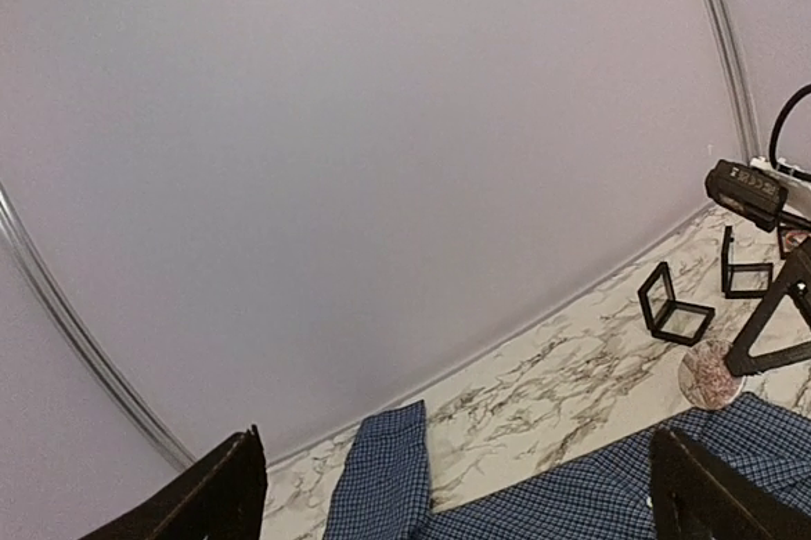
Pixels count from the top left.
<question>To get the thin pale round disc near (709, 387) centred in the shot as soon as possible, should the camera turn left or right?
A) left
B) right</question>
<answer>B)</answer>
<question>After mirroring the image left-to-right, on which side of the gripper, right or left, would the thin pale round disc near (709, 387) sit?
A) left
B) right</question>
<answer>A)</answer>
